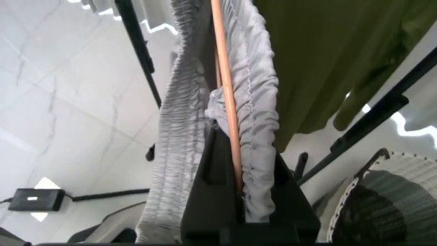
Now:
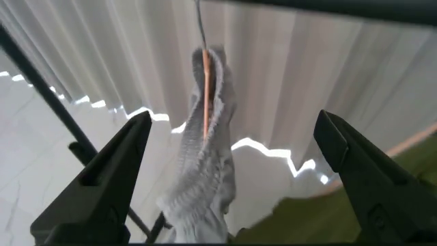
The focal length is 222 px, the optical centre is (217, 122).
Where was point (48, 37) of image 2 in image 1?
out of view
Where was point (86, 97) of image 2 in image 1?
[110, 9]
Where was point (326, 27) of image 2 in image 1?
out of view
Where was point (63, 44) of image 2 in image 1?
out of view
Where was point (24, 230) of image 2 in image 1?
[64, 113]
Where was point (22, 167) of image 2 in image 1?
[56, 65]
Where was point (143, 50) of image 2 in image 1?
out of view
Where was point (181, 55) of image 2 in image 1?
out of view
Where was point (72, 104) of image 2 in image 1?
[96, 14]
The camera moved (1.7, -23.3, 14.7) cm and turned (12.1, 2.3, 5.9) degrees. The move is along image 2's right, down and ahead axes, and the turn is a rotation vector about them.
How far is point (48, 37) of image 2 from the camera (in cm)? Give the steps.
Match in image 1: out of view, so can't triangulate
Depth by eye ≈ 134.7 cm
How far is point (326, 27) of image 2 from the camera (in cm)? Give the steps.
Match in image 1: out of view, so can't triangulate
Depth by eye ≈ 74.5 cm
